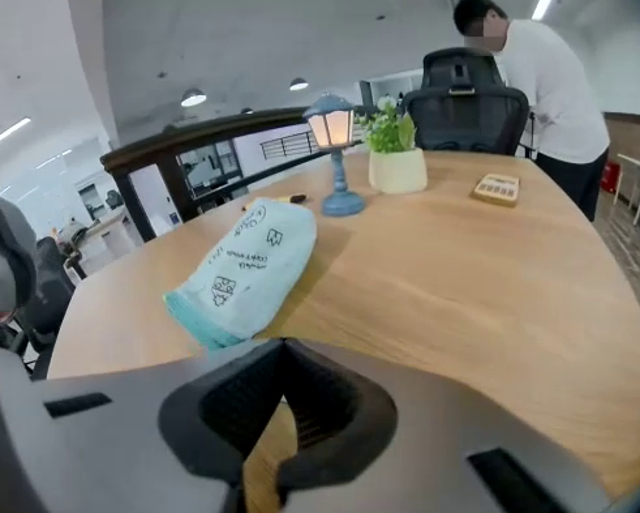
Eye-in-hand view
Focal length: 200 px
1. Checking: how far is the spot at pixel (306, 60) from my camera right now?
Roughly 376.7 centimeters.
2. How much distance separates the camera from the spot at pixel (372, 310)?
Roughly 15.6 centimeters.
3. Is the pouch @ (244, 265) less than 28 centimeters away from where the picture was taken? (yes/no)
Yes.
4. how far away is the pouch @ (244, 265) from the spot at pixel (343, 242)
Roughly 12.4 centimeters.
